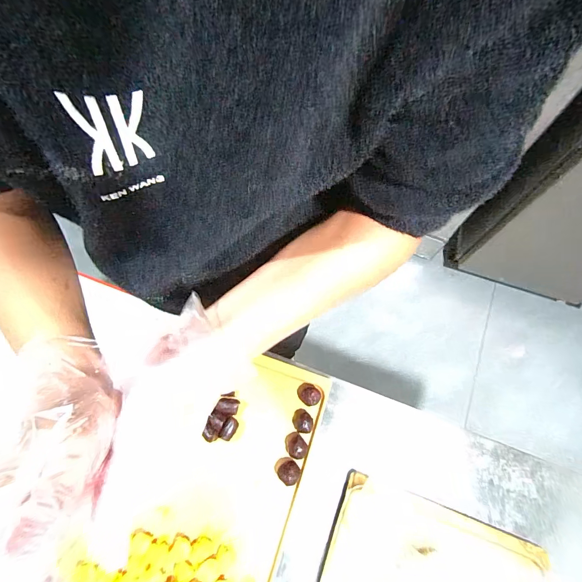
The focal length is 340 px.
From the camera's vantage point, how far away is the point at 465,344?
143.2cm

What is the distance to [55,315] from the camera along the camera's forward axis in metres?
0.261

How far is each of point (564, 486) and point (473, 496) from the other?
14.2 centimetres

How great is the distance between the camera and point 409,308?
148.3 centimetres

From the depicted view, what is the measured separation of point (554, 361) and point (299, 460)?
1.412 metres

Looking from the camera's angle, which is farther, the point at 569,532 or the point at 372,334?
the point at 372,334

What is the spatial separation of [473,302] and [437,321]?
0.197 meters

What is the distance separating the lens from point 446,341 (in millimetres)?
1434

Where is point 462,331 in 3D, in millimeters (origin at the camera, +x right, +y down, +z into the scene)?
(740, 174, 1459)

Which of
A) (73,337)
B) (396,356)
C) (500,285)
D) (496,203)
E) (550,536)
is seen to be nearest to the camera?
(73,337)

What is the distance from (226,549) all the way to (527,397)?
4.466 feet

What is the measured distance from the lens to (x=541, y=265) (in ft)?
4.809

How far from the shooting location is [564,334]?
1.453 metres

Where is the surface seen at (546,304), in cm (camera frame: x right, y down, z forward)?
(112.8, 6.0, 149.0)

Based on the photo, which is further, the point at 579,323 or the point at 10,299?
the point at 579,323

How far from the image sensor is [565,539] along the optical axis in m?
0.498

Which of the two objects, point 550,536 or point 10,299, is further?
point 550,536

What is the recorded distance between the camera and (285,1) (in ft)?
1.741

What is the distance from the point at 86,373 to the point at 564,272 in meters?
1.730

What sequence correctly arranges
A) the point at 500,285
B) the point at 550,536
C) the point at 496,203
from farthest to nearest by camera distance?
the point at 500,285 → the point at 496,203 → the point at 550,536

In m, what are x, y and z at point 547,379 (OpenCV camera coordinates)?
(1.065, 0.367, 1.405)

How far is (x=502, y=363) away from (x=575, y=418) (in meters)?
0.312

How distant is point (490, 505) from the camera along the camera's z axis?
521mm
